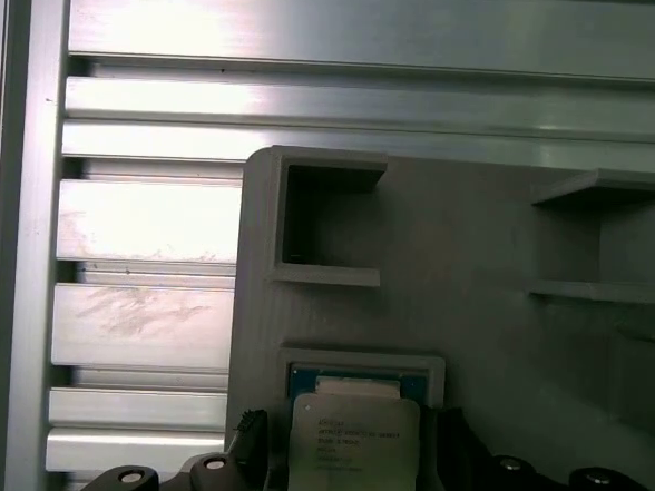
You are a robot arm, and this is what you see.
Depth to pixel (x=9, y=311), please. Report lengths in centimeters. About 16.5 centimetres.
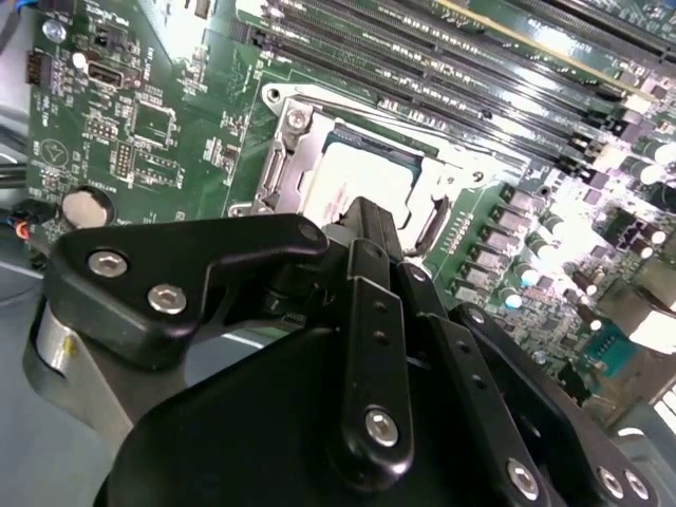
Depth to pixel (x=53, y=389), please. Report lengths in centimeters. About 7.9 centimetres.
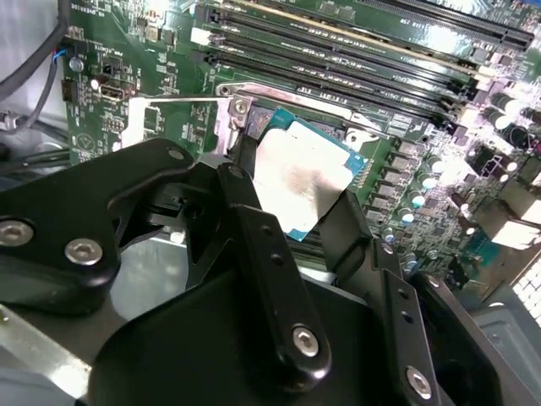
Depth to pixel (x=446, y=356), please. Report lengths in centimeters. About 9.7 centimetres.
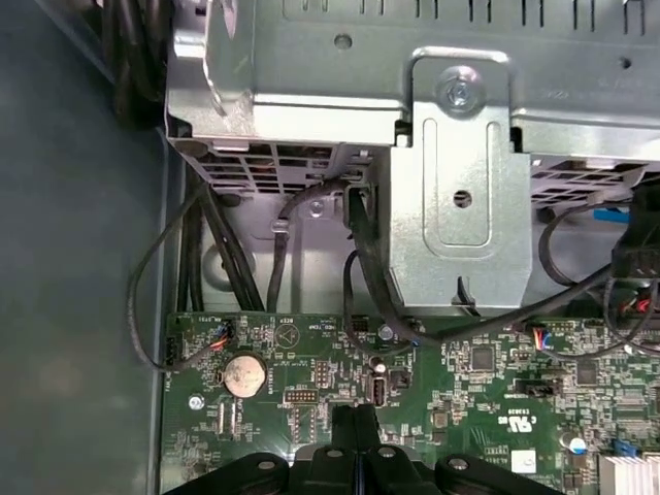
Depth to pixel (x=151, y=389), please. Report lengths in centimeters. About 19.2 centimetres.
